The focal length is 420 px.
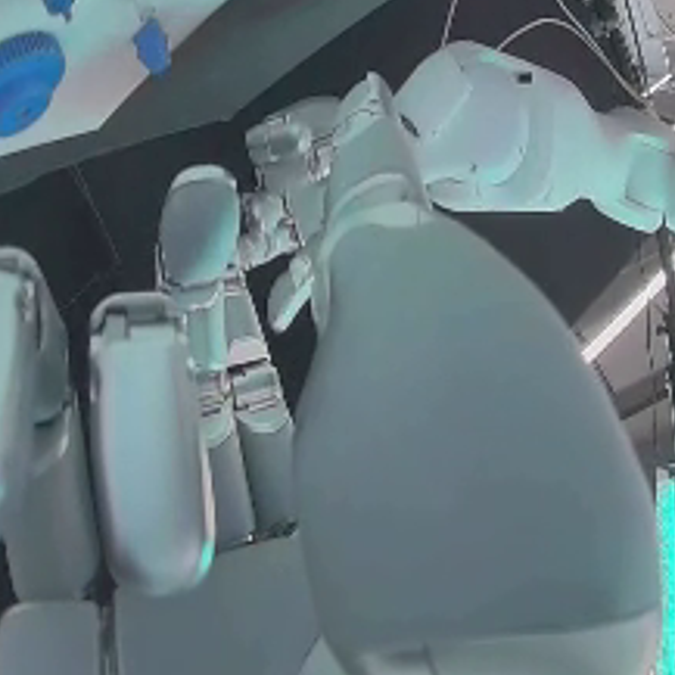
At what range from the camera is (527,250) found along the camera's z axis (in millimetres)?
1277

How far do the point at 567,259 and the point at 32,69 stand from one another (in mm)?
1526

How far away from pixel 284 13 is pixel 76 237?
28.23 inches

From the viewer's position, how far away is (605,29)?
21.63 inches

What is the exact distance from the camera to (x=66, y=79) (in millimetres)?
210

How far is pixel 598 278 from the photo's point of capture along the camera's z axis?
1396mm

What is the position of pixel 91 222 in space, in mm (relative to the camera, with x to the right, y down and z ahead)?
(-583, -209, 872)

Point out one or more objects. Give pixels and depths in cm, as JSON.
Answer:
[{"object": "gear", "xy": [4, 91], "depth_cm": 14.5}]

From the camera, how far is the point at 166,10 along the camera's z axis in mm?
222

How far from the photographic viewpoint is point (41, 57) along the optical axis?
5.95 inches

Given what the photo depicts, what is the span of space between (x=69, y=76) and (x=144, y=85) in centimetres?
11.8

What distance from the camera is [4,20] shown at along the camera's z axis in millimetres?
123

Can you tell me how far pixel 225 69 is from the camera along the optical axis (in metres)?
0.439

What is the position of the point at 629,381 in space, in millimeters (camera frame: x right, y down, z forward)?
(2450, 342, 3025)

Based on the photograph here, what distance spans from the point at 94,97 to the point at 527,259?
4.261 feet
